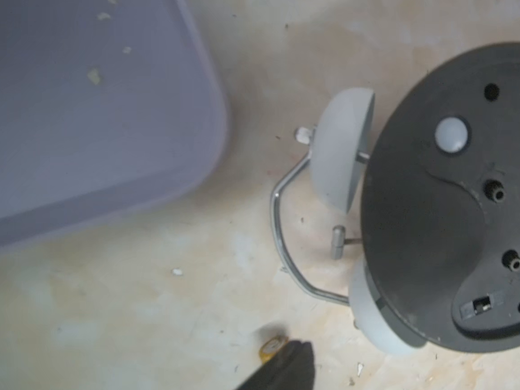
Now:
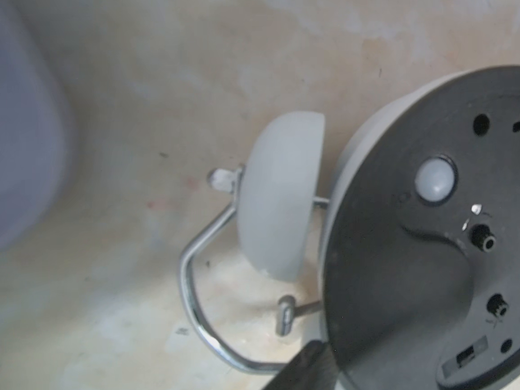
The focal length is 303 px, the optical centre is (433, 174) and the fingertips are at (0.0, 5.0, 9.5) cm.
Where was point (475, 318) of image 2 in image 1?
[490, 268]
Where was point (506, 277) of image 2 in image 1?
out of view
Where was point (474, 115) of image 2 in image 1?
[485, 83]
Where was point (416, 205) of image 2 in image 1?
[435, 153]
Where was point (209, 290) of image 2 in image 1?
[302, 241]
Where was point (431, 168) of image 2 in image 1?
[448, 124]
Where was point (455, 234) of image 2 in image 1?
[470, 184]
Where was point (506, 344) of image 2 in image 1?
out of view
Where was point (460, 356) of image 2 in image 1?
[476, 303]
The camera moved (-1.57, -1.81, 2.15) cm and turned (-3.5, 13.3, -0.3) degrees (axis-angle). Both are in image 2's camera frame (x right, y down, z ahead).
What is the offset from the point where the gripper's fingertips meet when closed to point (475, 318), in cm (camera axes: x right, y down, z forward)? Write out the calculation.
Match in image 1: (490, 268)
Lens distortion: small
With the camera's turn undone = (490, 268) rotated by (3.5, -13.3, 0.3) degrees = (418, 247)
Parallax in y = 247 - 318 = -71 px
Pixels from centre = 247 - 174 = 73 px
Depth = (focal length · move down - pixels from centre · move ahead) / parallax = (303 · (-1.81) - 73 · 2.15) / (-71) = (-548.43 - 156.95) / (-71) = -705.38 / (-71) = 9.9 cm
Right of the camera ≈ 1.4 cm
Down from the camera ≈ 4.4 cm
From the fingertips = (right, down, depth) - fingertips = (1.4, 4.4, 9.9) - (0.0, 5.0, 9.5) = (1.4, -0.6, 0.4) cm
Between the fingers? maybe
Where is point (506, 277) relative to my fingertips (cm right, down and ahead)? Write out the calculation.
Match in image 1: out of view, so can't triangulate
Depth by eye ≈ 10.2 cm
Right of the camera ≈ 2.5 cm
Down from the camera ≈ 3.2 cm
From the fingertips = (right, down, depth) - fingertips = (2.5, 3.2, 10.2) - (0.0, 5.0, 9.5) = (2.5, -1.8, 0.7) cm
Between the fingers? maybe
